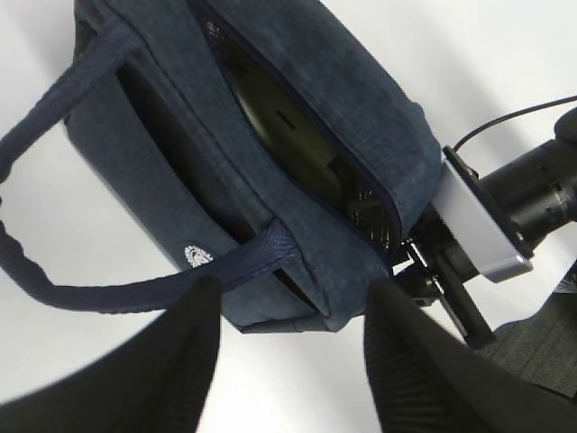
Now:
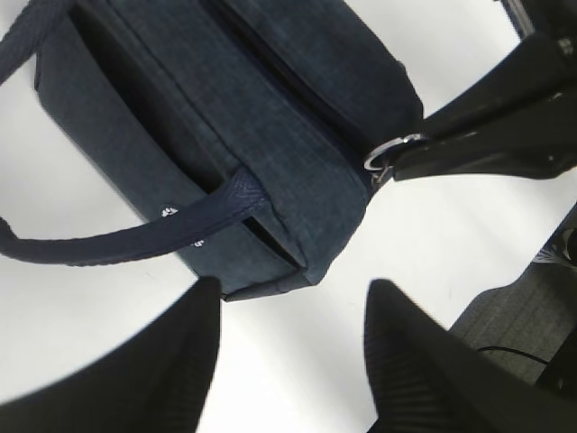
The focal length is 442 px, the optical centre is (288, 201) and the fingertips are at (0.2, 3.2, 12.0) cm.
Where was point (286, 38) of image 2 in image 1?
[309, 81]
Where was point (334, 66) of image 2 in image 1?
[354, 108]
